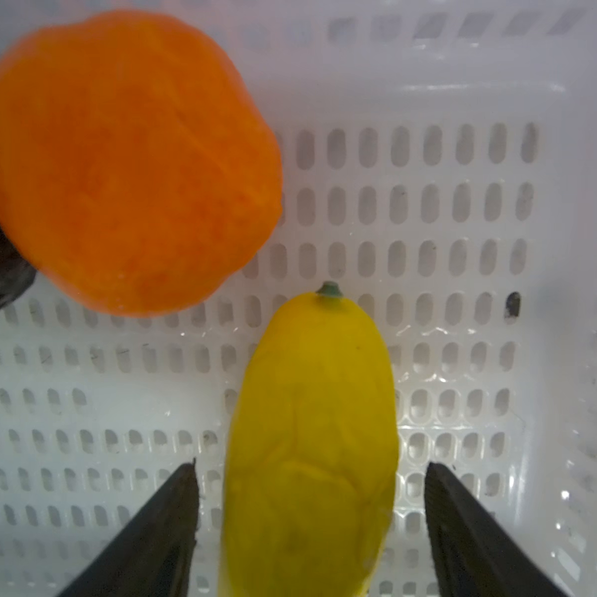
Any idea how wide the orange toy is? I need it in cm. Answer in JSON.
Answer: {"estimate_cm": 5.6}
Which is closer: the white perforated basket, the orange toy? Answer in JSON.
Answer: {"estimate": "orange toy"}
